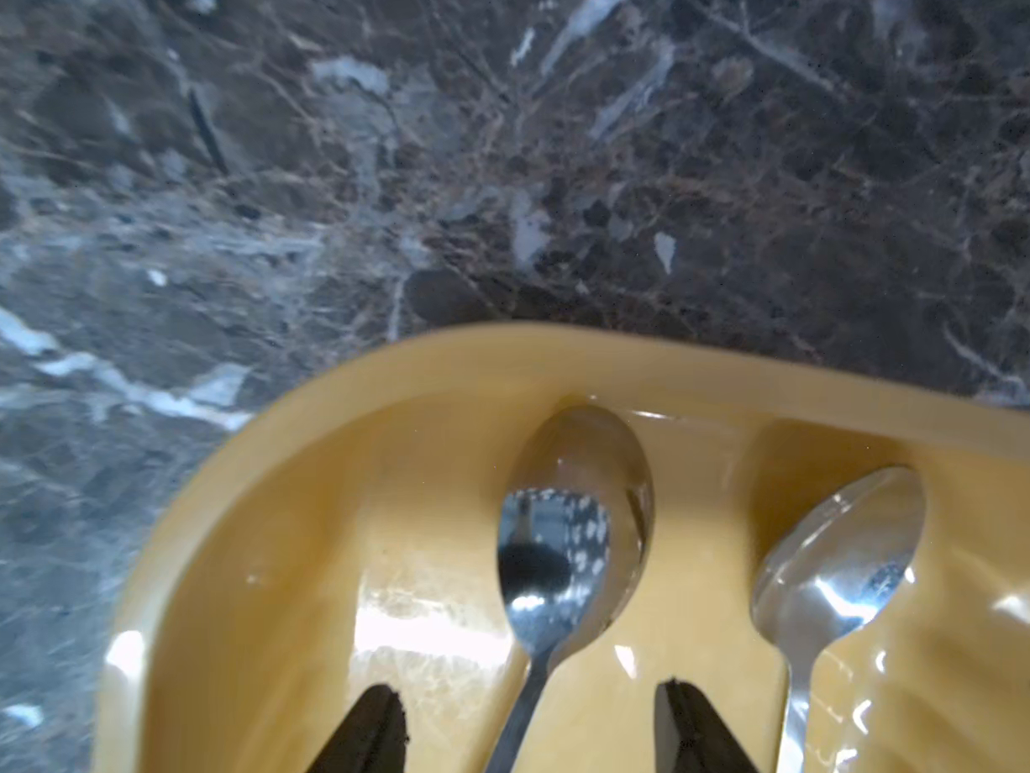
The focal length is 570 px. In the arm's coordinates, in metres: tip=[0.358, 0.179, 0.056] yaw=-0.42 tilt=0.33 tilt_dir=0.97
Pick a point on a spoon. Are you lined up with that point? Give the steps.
Spoon: at (831, 573)
Where the gripper would land: (522, 648)
Offset right in the image ≈ 0.067 m
Offset up in the image ≈ 0.010 m
Image right, in the arm's axes = (cos(yaw), sin(yaw)) = (cos(-0.42), sin(-0.42)) = (0.913, -0.408)
Image up, in the arm's axes = (-sin(yaw), cos(yaw)) = (0.408, 0.913)
Move = offset right · image right + offset up · image up = 0.067 · (0.913, -0.408) + 0.010 · (0.408, 0.913) = (0.065, -0.018) m
New position = tip + move = (0.358, 0.179) + (0.065, -0.018) = (0.423, 0.161) m
Distance to move = √(0.065² + (-0.018)²) = 0.067 m
Lined up (within 0.02 m)? 0.067 ≥ 0.02, so no
